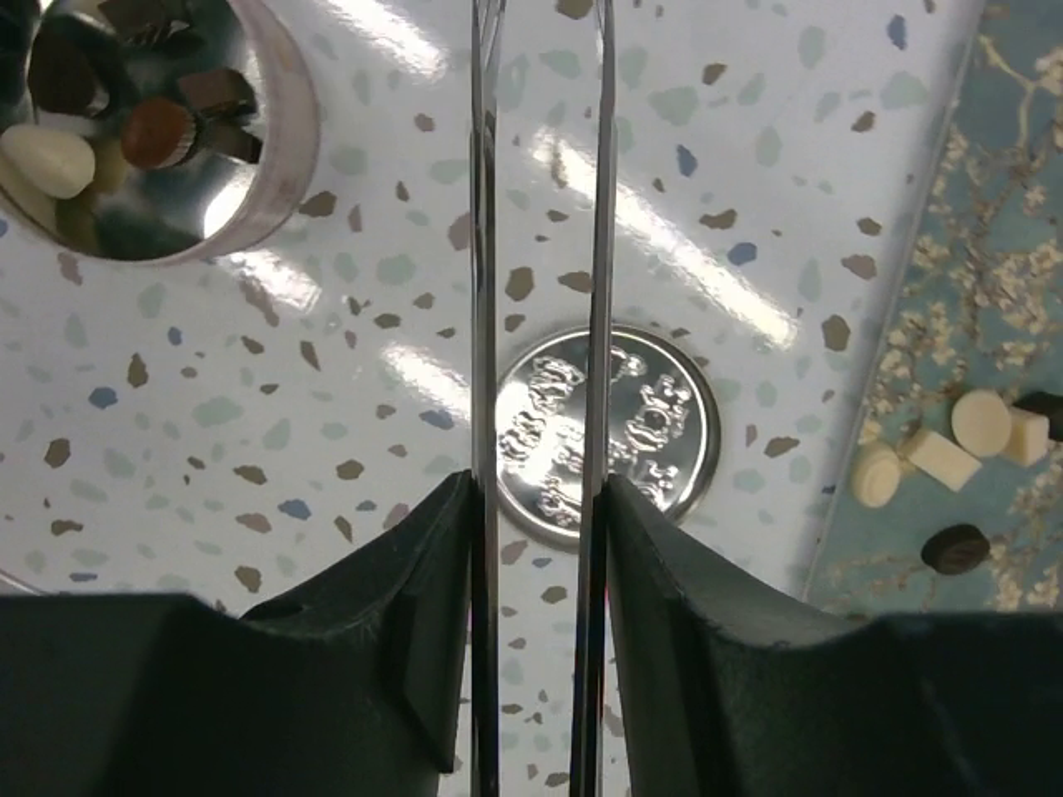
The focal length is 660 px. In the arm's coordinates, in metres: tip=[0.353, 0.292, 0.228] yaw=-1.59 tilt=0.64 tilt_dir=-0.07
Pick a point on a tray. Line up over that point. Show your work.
Tray: pixel (995, 233)
Spot straight below the gripper: (528, 347)
Offset right in the picture: about 0.247 m
Offset up in the picture: about 0.061 m
Picture right, in the arm's axes = (cos(yaw), sin(yaw)) = (cos(-1.59), sin(-1.59)) = (-0.019, -1.000)
Picture up, in the arm's axes = (-sin(yaw), cos(yaw)) = (1.000, -0.019)
Move = offset right * picture right + offset up * picture up = 0.247 * (-0.019, -1.000) + 0.061 * (1.000, -0.019) = (0.056, -0.248) m
New position = tip + move = (0.353, 0.292) + (0.056, -0.248) = (0.409, 0.044) m
Length of the move = sqrt(0.056^2 + (-0.248)^2) = 0.254 m
Lined up to begin with (within 0.02 m)? 0.254 >= 0.02, so no
